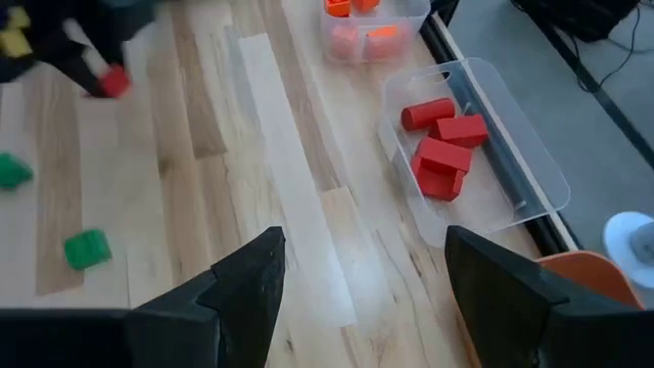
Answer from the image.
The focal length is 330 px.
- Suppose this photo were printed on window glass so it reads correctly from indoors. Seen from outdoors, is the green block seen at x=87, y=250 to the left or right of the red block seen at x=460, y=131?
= right
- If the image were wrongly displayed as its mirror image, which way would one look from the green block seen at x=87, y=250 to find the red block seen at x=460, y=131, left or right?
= left
